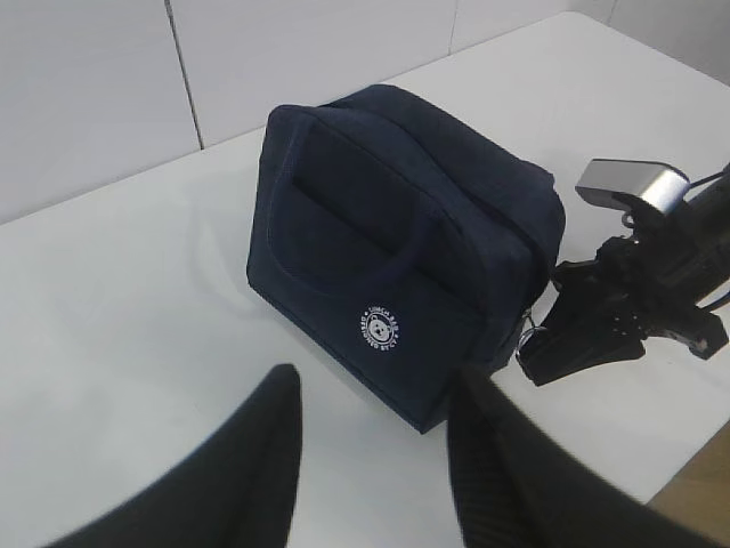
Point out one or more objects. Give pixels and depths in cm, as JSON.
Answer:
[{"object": "lunch bag", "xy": [388, 252], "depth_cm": 38.6}]

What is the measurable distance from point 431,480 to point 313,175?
0.801 feet

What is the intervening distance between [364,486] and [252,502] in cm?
37.1

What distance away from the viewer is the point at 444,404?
1.363 feet

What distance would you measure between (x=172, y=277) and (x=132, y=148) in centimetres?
17.1

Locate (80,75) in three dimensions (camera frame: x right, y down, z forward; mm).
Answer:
(-270, -170, 537)

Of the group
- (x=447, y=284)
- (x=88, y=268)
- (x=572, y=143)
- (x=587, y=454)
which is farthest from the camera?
(x=572, y=143)

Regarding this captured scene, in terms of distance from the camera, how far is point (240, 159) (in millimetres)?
672

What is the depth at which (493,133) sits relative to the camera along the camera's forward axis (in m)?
0.720

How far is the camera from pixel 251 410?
0.314ft

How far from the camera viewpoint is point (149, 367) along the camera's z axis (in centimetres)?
48.4

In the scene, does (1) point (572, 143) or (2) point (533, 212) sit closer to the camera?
(2) point (533, 212)

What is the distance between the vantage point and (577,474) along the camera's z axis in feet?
0.252

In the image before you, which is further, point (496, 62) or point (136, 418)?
point (496, 62)

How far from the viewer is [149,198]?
0.624 m

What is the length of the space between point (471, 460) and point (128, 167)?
0.621 meters

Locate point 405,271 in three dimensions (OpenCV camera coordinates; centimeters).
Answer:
(2.8, 1.1, 38.3)

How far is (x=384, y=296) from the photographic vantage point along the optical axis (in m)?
0.401
